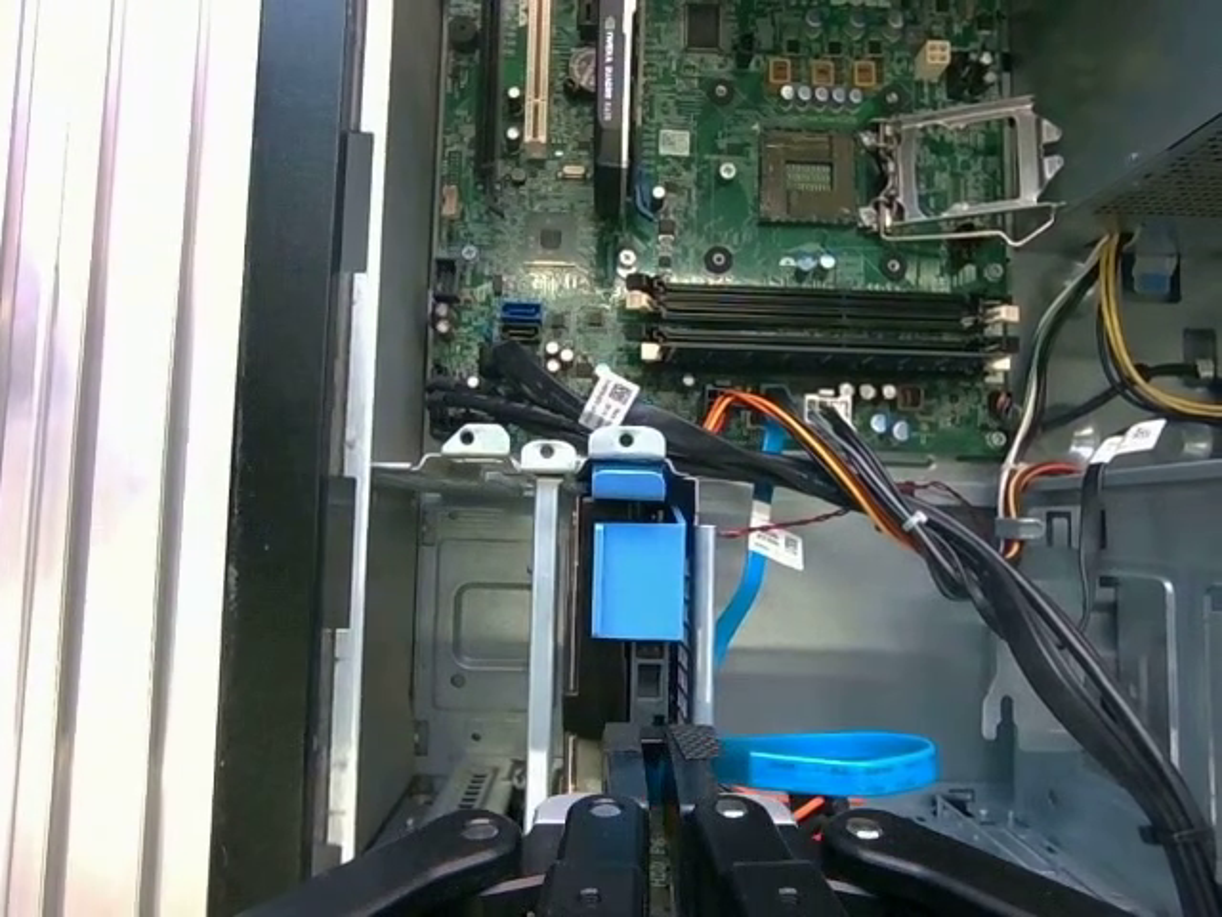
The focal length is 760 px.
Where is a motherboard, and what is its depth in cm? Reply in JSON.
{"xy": [663, 176], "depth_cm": 32.3}
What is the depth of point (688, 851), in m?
0.110
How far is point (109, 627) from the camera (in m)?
0.321
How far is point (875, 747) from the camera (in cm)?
16.2
